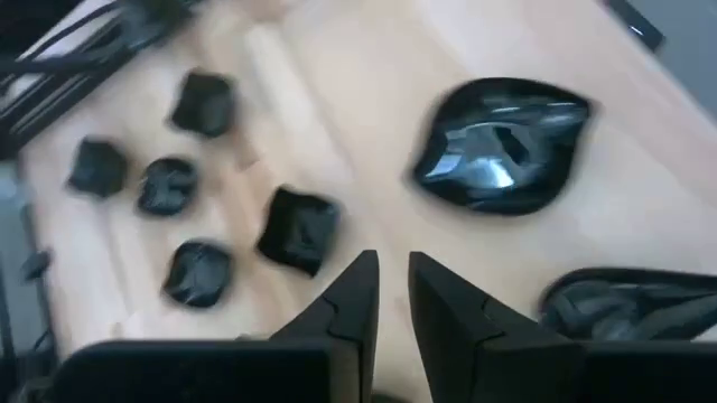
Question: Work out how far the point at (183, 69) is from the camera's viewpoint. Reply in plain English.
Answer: The point at (183, 69) sits about 549mm away.

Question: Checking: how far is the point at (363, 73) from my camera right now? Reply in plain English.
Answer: 280mm from the camera.

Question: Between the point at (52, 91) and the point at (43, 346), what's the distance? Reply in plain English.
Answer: That's roughly 407mm.

